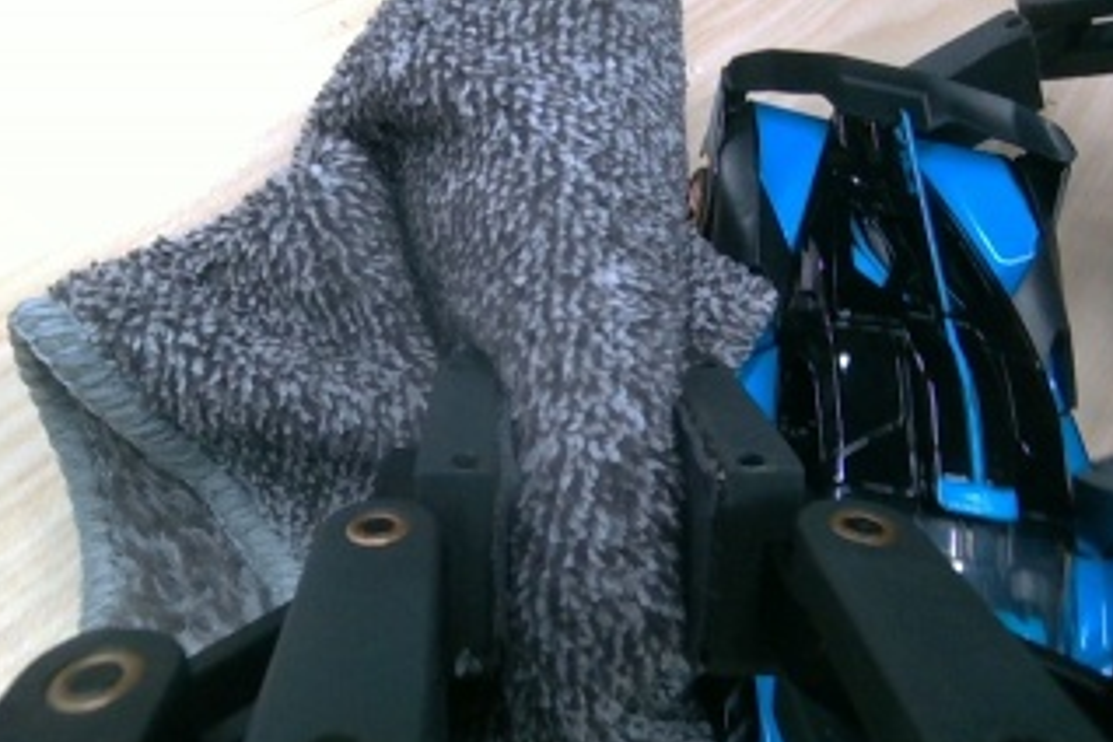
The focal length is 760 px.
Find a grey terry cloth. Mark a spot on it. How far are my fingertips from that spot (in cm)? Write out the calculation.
Where the fingertips would meet: at (569, 411), depth ≈ 11.4 cm
Grey terry cloth: at (463, 218), depth ≈ 9.6 cm
Ahead = object depth - fingertip depth = 9.6 - 11.4 = -1.8 cm
Right of the fingertips ≈ -1.5 cm
Down from the fingertips ≈ -2.5 cm
Total distance = √(ahead² + right² + down²) = √((-1.8)² + (-1.5)² + (-2.5)²) = 3.4 cm
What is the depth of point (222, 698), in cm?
6.5
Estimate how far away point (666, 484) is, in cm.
7.9
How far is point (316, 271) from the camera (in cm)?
10.4
